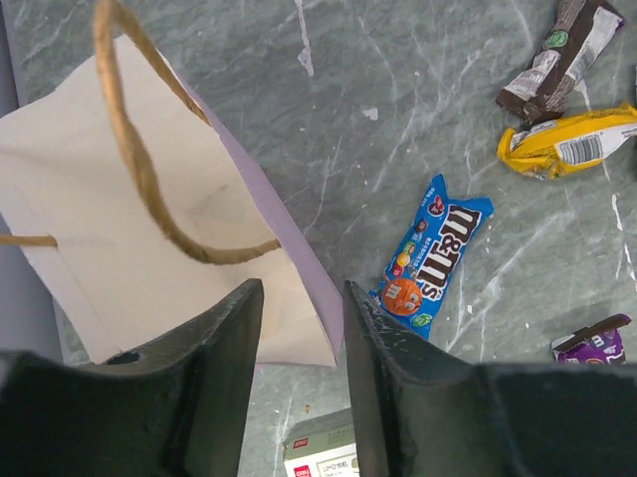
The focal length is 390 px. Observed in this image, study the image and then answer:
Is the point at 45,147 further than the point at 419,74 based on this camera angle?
No

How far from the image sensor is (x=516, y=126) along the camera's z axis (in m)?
0.332

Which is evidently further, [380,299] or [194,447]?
[380,299]

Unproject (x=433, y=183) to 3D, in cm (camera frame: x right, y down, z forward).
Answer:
(9.5, -4.7, 31.9)

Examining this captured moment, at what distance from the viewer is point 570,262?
32.4cm

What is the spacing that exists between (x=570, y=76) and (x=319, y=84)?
0.203 metres

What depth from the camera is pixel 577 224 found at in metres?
0.325

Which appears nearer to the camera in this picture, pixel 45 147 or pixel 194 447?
pixel 194 447

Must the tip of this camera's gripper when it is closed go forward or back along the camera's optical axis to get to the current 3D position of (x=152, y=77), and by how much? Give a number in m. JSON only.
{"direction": "forward", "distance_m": 0.036}

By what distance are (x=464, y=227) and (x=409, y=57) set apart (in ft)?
0.528

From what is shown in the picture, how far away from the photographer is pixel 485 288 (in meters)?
0.330

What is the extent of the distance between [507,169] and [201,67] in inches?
11.47

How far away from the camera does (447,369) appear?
6.8 centimetres

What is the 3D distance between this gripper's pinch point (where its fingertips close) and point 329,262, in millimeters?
194

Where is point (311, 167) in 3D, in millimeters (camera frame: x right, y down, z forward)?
(-6, -66, 349)

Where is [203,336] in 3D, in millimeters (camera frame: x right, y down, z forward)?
(-26, 22, 89)

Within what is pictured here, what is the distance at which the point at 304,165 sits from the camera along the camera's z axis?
1.147 feet

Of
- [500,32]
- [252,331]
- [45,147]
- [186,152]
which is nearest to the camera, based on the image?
[252,331]

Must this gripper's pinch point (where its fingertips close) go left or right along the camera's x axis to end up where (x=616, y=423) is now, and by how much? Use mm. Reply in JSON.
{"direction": "right", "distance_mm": 22}

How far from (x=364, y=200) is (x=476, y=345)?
0.512ft

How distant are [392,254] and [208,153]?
0.565 feet

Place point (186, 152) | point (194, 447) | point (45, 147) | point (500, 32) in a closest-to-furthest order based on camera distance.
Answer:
point (194, 447) < point (45, 147) < point (186, 152) < point (500, 32)

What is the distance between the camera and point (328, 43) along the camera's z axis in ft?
1.156

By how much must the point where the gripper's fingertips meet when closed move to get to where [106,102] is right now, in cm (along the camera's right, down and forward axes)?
(-9.2, -7.8, 1.7)

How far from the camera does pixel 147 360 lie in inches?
2.88

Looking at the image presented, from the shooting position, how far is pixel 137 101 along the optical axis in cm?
18.8

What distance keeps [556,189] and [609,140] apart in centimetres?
5.3
